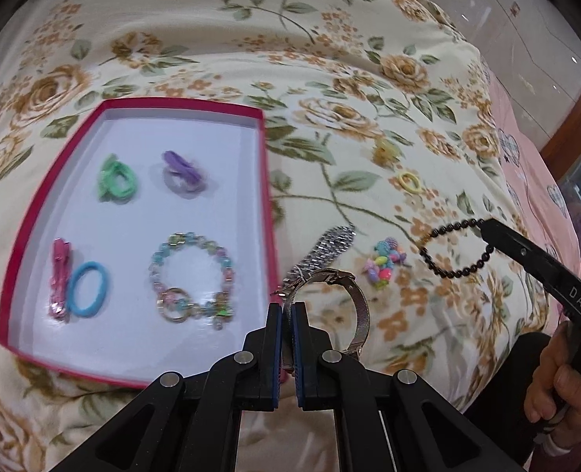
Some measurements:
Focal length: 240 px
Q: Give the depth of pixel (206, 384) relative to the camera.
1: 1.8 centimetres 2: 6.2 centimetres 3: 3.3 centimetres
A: 2
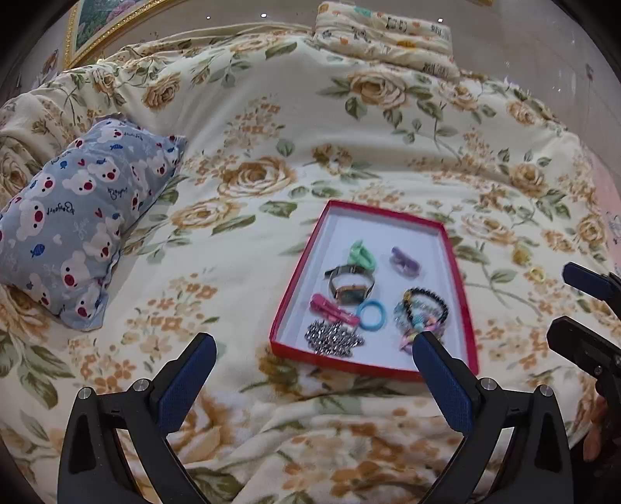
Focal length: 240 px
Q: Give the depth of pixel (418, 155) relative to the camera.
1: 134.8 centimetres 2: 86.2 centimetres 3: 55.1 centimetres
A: 3
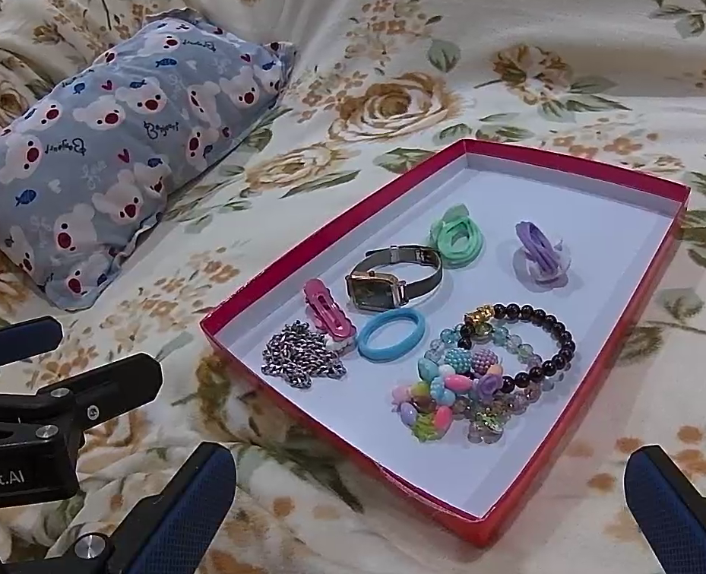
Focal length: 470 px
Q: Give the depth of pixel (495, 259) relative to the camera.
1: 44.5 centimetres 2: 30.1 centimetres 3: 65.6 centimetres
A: 2
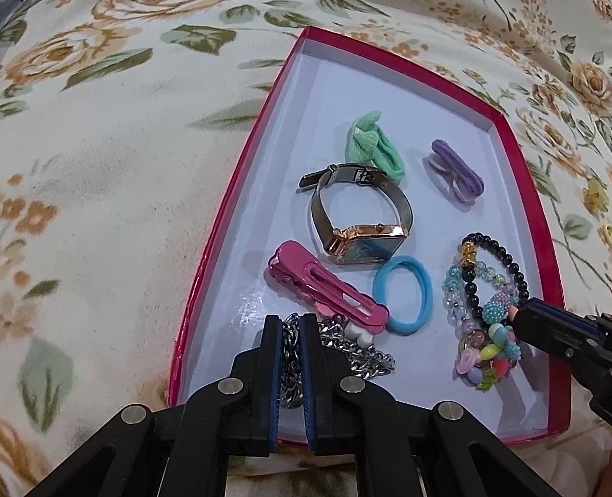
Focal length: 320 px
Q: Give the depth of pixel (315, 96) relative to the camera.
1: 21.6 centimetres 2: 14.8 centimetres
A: 1
